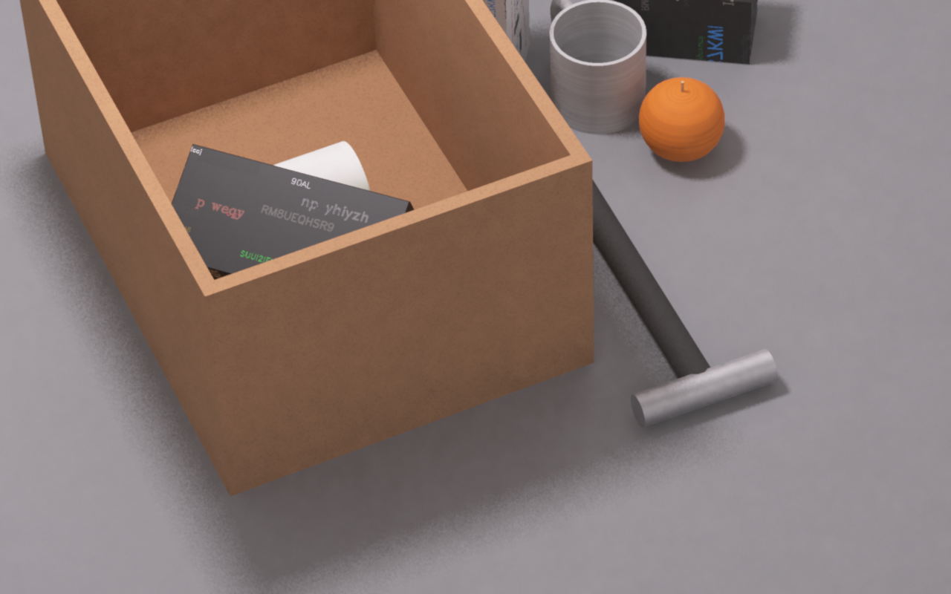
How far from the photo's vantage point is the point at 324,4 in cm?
291.8

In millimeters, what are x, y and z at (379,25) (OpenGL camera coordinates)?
(-79, 223, -2946)

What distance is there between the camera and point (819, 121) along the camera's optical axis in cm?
291.2

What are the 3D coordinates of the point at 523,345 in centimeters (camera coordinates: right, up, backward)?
(3.6, -3.6, -269.2)

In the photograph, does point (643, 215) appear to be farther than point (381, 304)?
Yes

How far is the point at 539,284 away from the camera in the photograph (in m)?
2.65

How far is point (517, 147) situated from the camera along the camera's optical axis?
270.1 cm

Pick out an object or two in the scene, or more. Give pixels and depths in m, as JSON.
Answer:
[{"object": "mug", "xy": [597, 64], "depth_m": 2.853}]

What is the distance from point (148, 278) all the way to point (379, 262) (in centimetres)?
21.2

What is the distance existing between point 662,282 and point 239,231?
33.7 centimetres

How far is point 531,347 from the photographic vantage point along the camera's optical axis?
2698 mm

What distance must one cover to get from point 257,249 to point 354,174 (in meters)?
0.12

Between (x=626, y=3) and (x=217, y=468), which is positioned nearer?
(x=217, y=468)

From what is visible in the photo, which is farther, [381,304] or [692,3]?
[692,3]

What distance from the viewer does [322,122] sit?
9.592 feet

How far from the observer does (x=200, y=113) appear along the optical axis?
9.628 feet

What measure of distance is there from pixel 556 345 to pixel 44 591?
1.396 feet

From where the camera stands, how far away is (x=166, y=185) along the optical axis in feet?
9.45
